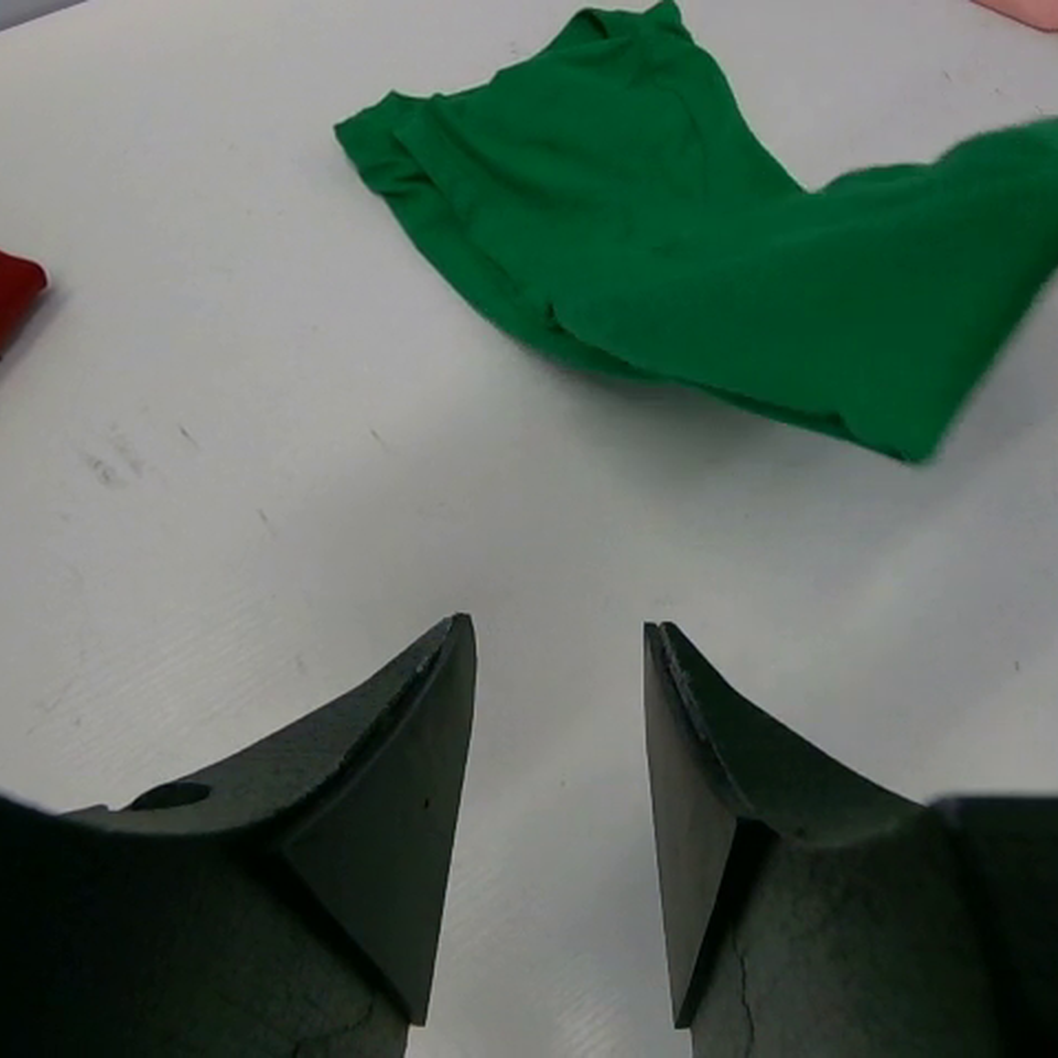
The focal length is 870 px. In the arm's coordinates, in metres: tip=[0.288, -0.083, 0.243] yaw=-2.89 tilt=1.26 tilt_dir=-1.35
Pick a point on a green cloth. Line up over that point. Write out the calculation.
Green cloth: at (600, 199)
Where the gripper would land: (511, 778)
Offset right in the picture ~ 0.031 m
Offset up in the picture ~ 0.294 m
Picture right, in the arm's axes = (cos(yaw), sin(yaw)) = (cos(-2.89), sin(-2.89)) = (-0.969, -0.249)
Picture up, in the arm's axes = (-sin(yaw), cos(yaw)) = (0.249, -0.969)
Move = offset right * picture right + offset up * picture up = 0.031 * (-0.969, -0.249) + 0.294 * (0.249, -0.969) = (0.043, -0.293) m
New position = tip + move = (0.288, -0.083) + (0.043, -0.293) = (0.331, -0.376) m
Length of the move = sqrt(0.043**2 + (-0.293)**2) = 0.296 m
Already lined up (within 0.02 m)? 0.296 >= 0.02, so no
